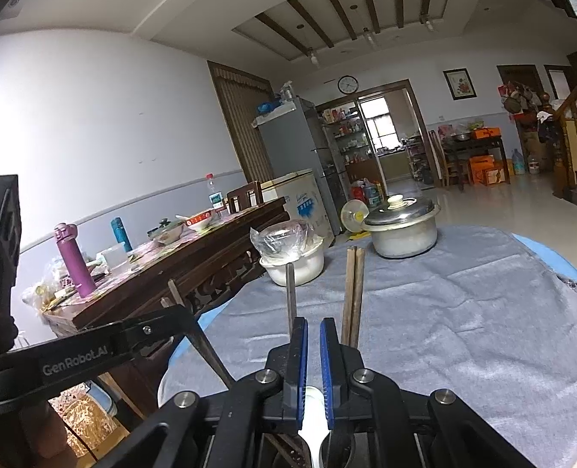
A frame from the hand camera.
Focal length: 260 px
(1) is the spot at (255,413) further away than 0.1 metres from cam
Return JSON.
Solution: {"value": false}
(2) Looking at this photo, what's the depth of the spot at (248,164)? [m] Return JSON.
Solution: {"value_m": 2.90}
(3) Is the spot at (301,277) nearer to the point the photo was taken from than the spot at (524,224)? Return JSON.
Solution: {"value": true}
